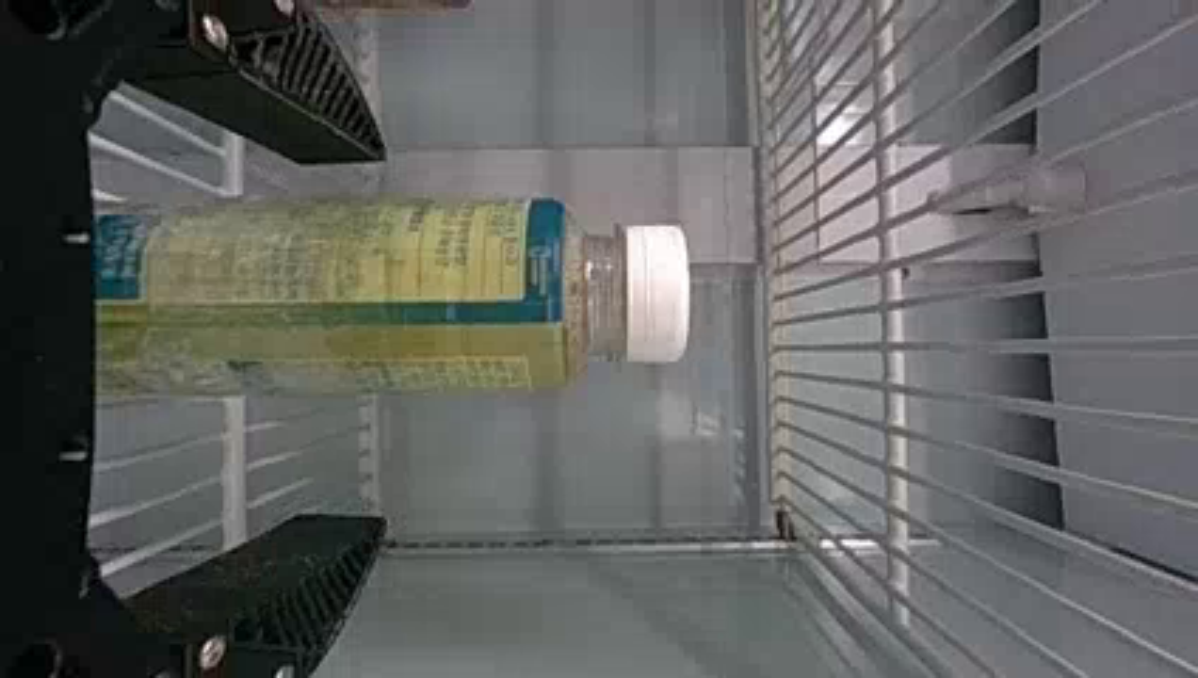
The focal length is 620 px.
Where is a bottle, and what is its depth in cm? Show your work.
Location: (334, 295)
Opposite edges: (389, 202), (394, 389)
Size in pixels = √((394 - 389)² + (389 - 202)²) = 187 px
True size ≈ 5.0 cm
Depth = focal length · true size / size in pixels = 620 · 5.0 / 187 = 16.6 cm
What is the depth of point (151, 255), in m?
0.152
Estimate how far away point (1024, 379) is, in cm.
44.3
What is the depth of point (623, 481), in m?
0.450
